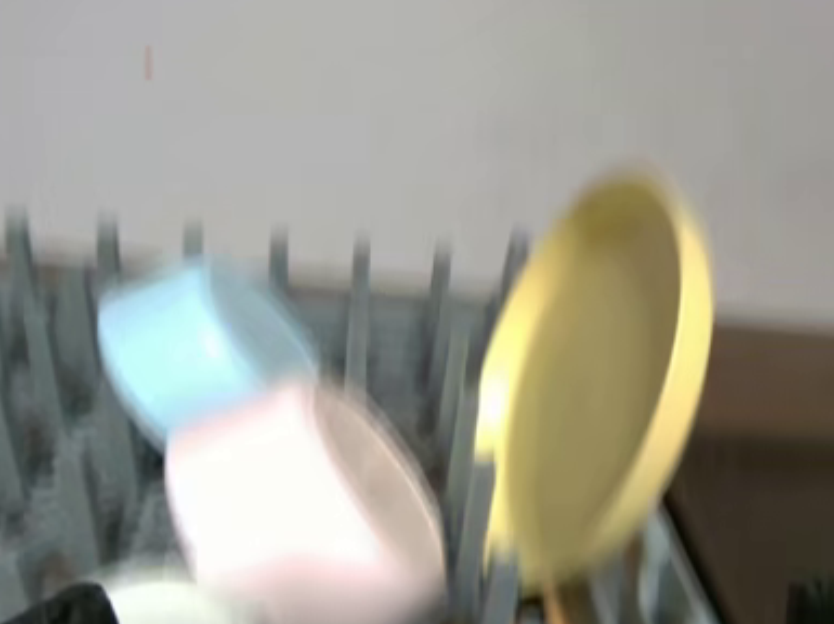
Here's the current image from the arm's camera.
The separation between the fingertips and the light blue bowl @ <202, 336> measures 235mm.
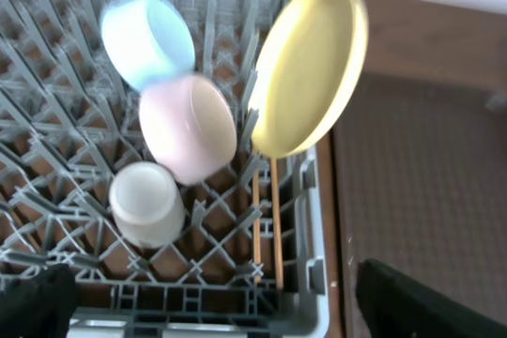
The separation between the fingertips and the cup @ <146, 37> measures 282mm.
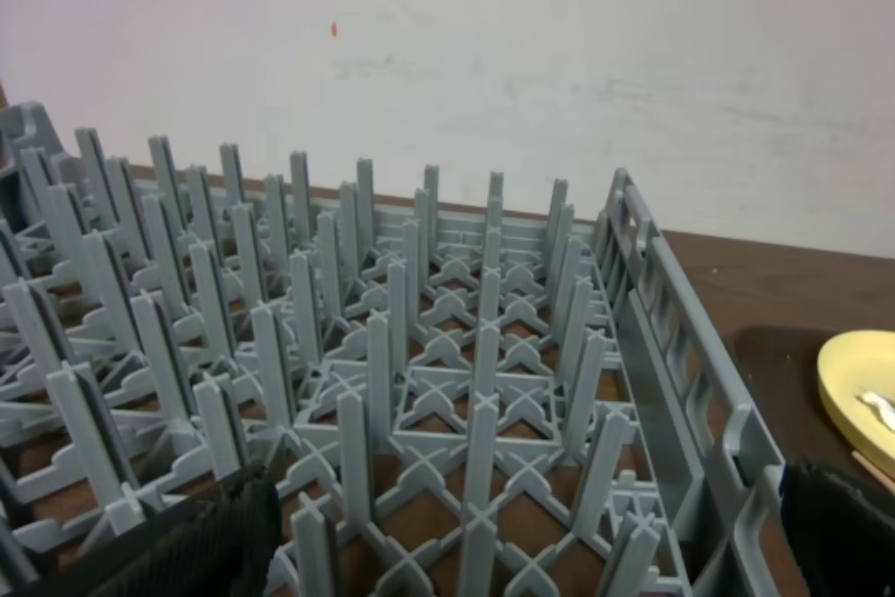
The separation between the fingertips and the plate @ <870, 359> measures 428mm.
